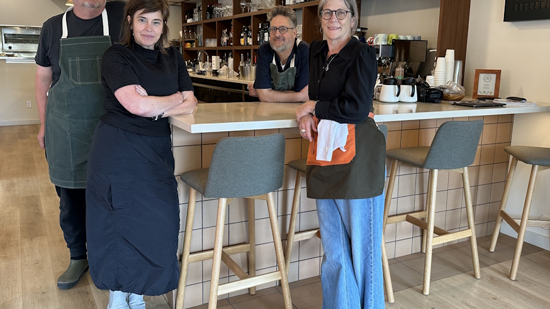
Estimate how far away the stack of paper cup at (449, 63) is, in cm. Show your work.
Edge pixels: (449, 49), (449, 81)
Physical size ≈ 23.6 cm
Size in pixels = 81 − 49 = 32 px
Focal length ≈ 470 px
Depth = focal length × physical size / size in pixels = 470 × 23.6 / 32 = 346.6 cm
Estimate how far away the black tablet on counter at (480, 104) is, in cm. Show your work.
Edge pixels: (451, 104), (505, 104)
Physical size ≈ 34.5 cm
Size in pixels = 505 − 451 = 54 px
Depth = focal length × physical size / size in pixels = 470 × 34.5 / 54 = 300.3 cm
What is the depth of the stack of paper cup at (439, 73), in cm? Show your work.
Edge pixels: (440, 57), (439, 86)
Physical size ≈ 21.2 cm
Size in pixels = √((440 − 439)² + (86 − 57)²) = 29 px
Depth = focal length × physical size / size in pixels = 470 × 21.2 / 29 = 343.6 cm
